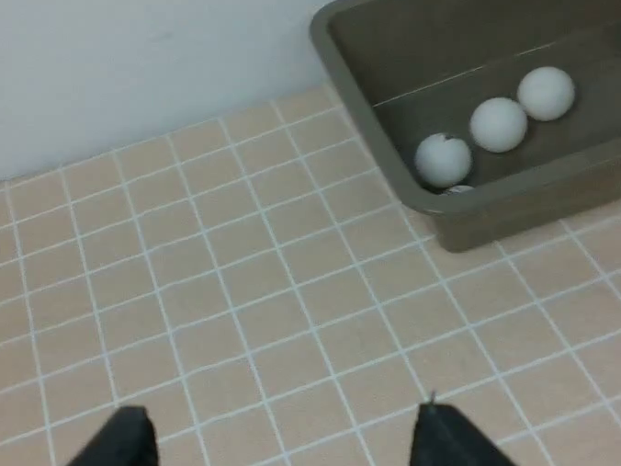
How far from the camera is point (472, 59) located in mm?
684

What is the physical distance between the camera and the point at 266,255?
0.597 m

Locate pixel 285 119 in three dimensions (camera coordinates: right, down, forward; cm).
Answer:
(-2.1, -9.3, 68.5)

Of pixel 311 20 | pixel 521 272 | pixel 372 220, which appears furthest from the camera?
pixel 311 20

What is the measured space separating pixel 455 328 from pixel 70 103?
0.350 metres

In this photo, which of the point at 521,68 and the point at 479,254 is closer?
the point at 479,254

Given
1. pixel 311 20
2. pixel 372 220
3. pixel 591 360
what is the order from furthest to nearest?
pixel 311 20 → pixel 372 220 → pixel 591 360

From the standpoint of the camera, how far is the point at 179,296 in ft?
1.920

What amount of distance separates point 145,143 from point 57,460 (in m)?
0.281

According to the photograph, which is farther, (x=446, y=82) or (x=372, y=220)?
(x=446, y=82)

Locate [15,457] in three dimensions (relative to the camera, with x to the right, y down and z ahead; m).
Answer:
(-0.190, 0.144, 0.521)

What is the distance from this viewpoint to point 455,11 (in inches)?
25.58

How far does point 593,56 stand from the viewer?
67.4 cm

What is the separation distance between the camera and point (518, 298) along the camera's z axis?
54.7 cm

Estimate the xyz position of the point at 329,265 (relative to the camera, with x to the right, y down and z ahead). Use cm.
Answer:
(1.3, 2.3, 58.5)

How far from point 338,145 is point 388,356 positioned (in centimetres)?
19.6

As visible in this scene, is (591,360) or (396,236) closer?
(591,360)

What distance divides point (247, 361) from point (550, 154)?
267 mm

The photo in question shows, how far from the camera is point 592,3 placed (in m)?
0.683

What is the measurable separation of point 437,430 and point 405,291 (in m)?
0.460

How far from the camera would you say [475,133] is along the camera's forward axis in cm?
61.5

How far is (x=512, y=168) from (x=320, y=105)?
0.555ft

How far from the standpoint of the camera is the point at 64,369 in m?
0.560
